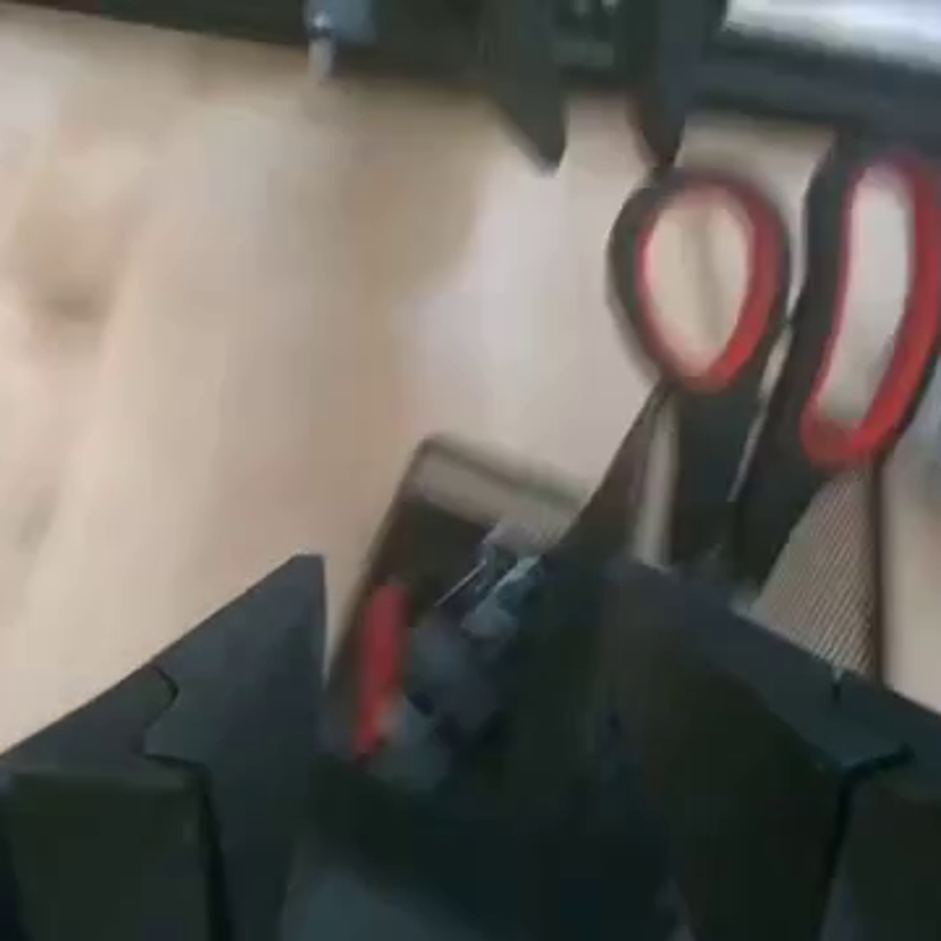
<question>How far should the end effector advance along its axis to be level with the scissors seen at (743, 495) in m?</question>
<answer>0.083</answer>
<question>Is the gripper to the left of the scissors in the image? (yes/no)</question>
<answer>yes</answer>
